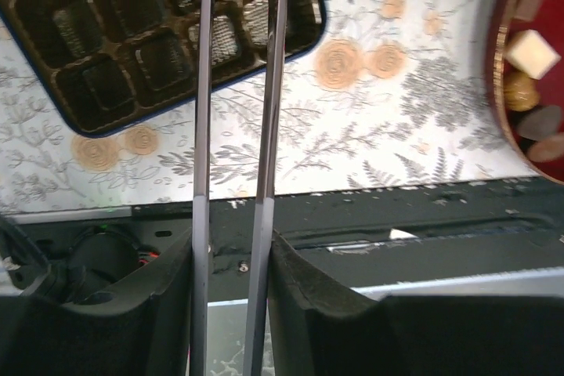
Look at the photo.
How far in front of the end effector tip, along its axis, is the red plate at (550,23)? 0.194 m
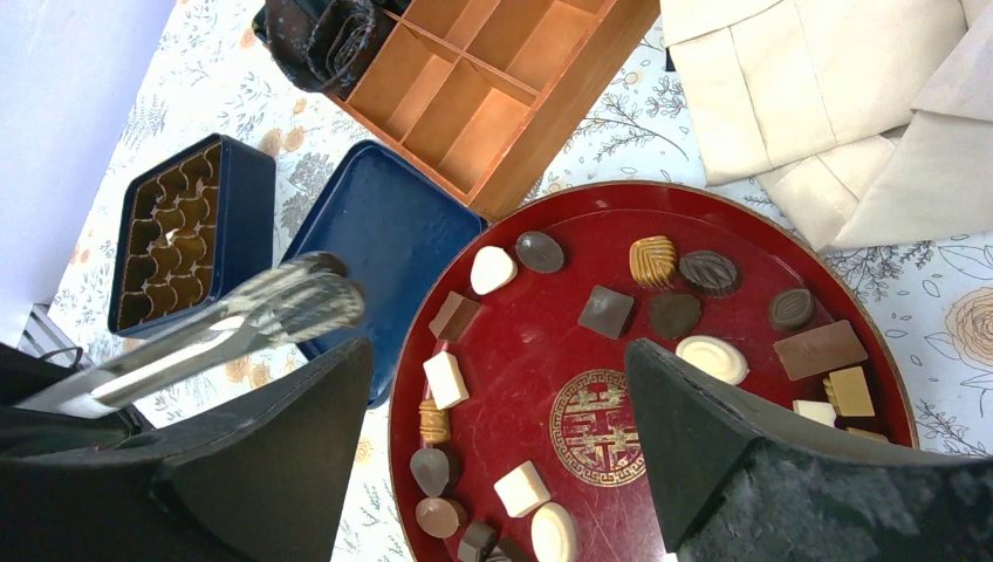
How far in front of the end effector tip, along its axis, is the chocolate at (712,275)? 0.106 m
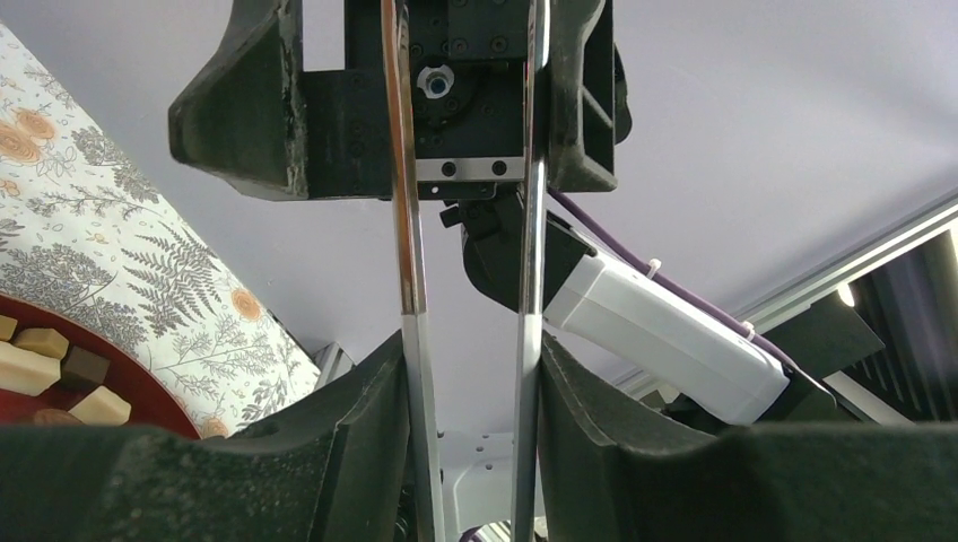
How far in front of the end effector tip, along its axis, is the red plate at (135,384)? 0.077 m
